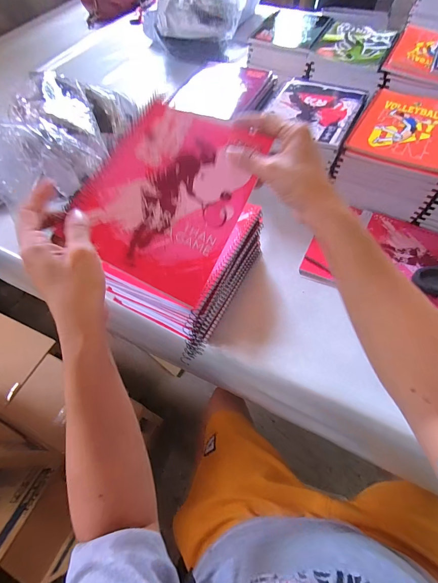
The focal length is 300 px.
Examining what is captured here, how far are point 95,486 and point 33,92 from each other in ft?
1.770

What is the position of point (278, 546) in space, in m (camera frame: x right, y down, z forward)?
(0.072, 0.311, 0.361)

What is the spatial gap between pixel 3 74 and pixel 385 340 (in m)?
1.130

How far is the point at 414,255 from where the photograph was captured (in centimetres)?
47.1

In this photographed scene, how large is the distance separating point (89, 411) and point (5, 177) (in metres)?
0.408

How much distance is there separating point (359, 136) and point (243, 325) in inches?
14.21

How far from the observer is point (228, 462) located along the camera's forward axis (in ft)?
1.670

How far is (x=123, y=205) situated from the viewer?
295 millimetres

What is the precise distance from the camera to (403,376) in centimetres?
25.4

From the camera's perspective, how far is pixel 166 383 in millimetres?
1022

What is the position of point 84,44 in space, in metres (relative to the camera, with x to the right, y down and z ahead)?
(-0.419, -0.770, 0.922)

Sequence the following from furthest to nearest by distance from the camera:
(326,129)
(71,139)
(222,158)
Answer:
(326,129) > (71,139) > (222,158)

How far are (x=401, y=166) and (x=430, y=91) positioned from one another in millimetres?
282

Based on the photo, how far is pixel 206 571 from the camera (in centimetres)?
39.3

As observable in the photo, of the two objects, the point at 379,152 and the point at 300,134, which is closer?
the point at 300,134

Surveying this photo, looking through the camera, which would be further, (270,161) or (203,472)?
(203,472)

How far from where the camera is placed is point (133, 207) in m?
0.299

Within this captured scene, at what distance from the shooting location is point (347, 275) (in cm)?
28.0

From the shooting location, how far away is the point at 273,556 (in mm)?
349

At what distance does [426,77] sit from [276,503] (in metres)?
0.816

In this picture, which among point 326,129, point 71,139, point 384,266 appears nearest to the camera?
point 384,266

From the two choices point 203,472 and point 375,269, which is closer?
point 375,269

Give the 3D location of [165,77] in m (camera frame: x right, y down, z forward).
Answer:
(-0.163, -0.648, 0.897)
